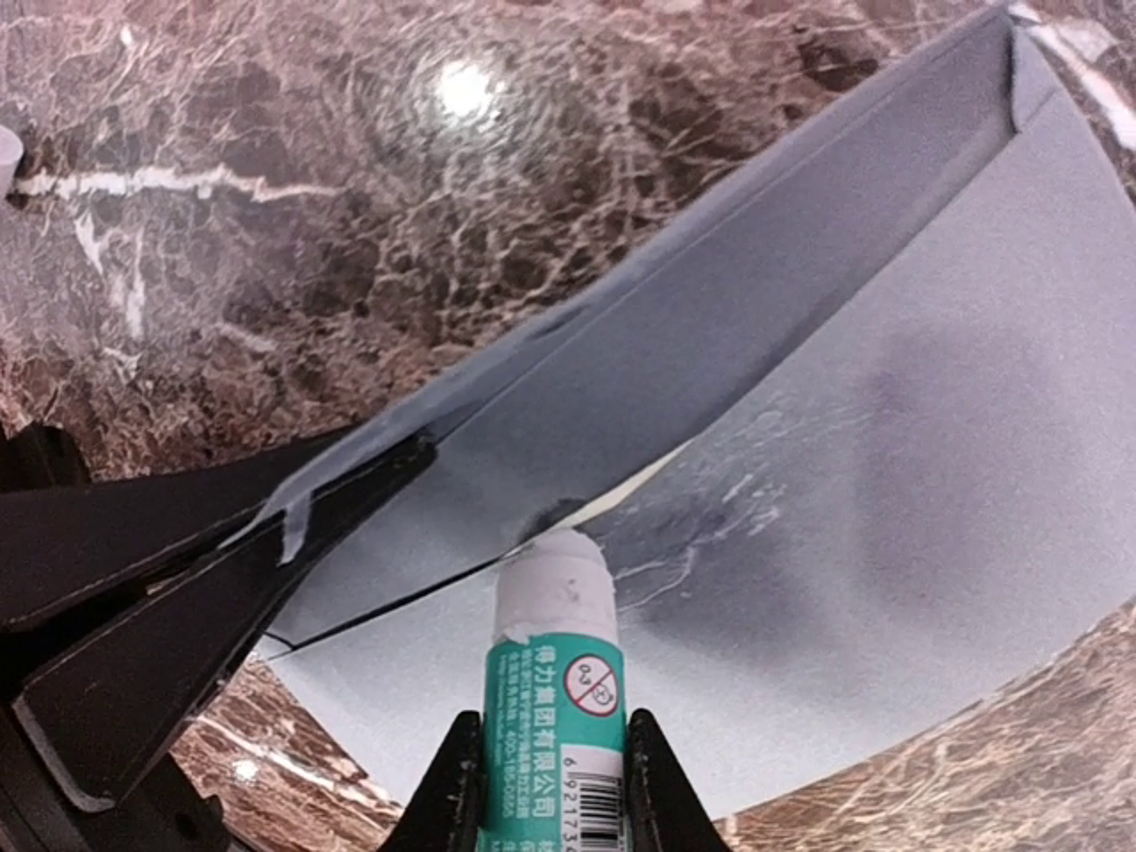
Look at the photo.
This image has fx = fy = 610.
**Question:** If the arm is centered on the white cap seen at (554, 586) and needs to be centered on the envelope, does it move right or left in the camera view?
**Answer:** Right.

**Question:** If every pixel's x is replaced by image width minus x, does the white cap seen at (554, 586) then sit to the left or right of the envelope?
**Answer:** Right.

**Question:** With a gradient filter shading the lower part of the frame, which of the white cap seen at (554, 586) or the envelope receives heavier shading?
**Answer:** The white cap.

**Question:** Sorting the envelope and the white cap seen at (554, 586) by pixel row counted from the top, smallest first, which ends up first in the list: the envelope or the white cap seen at (554, 586)?
**Answer:** The envelope.

